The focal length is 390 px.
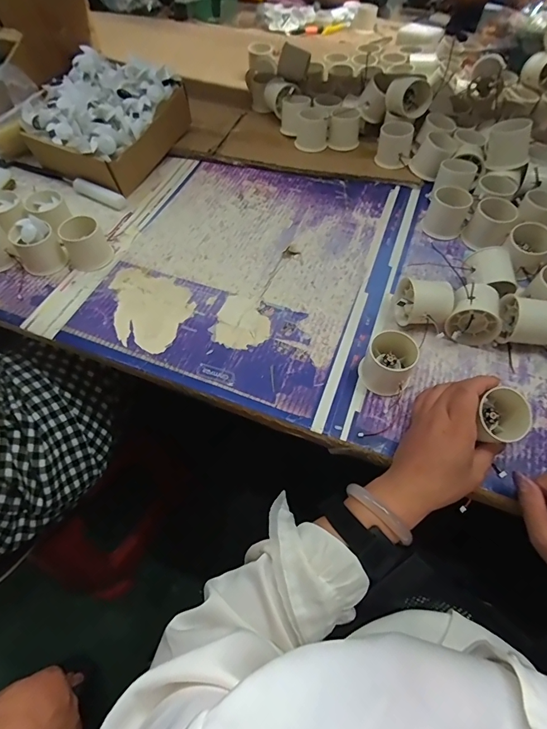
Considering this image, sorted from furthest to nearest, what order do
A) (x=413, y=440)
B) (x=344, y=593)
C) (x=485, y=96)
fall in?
1. (x=485, y=96)
2. (x=413, y=440)
3. (x=344, y=593)

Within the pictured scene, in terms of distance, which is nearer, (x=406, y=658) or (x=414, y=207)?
(x=406, y=658)

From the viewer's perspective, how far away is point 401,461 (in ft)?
1.155

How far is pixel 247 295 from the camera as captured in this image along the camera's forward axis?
20.16 inches

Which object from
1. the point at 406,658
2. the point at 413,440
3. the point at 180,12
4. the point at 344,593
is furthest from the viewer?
the point at 180,12

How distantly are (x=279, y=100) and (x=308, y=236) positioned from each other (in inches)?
12.73

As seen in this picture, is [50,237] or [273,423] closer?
[273,423]

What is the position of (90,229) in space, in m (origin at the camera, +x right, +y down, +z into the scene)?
(-0.244, -0.180, 0.517)

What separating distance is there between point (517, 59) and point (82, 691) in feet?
5.454

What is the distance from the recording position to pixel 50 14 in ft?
2.534

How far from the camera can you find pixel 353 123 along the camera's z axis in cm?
66.7

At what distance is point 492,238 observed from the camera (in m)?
0.577

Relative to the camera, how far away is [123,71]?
2.048 feet

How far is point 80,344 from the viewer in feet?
1.548

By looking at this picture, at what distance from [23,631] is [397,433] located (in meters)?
0.903

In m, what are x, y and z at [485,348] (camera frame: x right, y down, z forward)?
(0.254, -0.020, 0.463)

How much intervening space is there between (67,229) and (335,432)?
0.425 meters

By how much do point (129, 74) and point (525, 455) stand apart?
77.2 centimetres

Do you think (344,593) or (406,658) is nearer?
(406,658)

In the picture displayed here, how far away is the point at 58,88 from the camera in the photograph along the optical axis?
60.1 centimetres

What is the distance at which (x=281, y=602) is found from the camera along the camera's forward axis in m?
0.316

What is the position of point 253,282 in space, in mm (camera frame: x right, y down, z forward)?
(-27, -112, 526)

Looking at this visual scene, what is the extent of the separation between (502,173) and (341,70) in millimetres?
411
